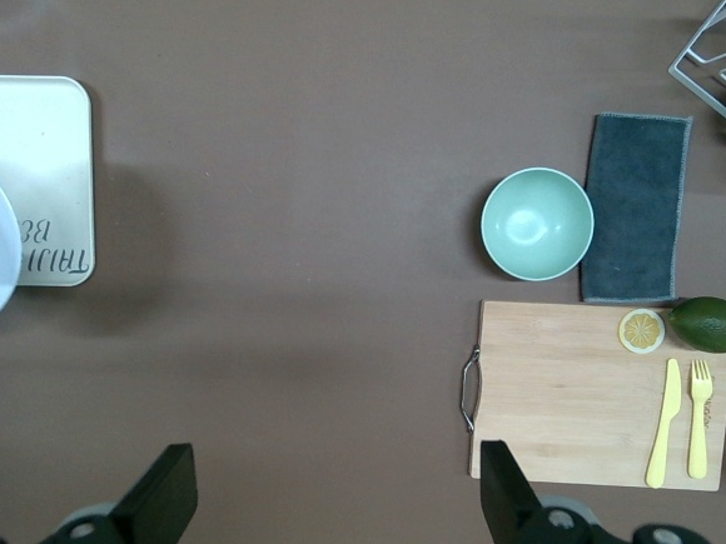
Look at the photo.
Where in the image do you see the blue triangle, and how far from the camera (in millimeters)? I can't find the blue triangle in this picture.
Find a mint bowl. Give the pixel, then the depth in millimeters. 537,221, 602 mm
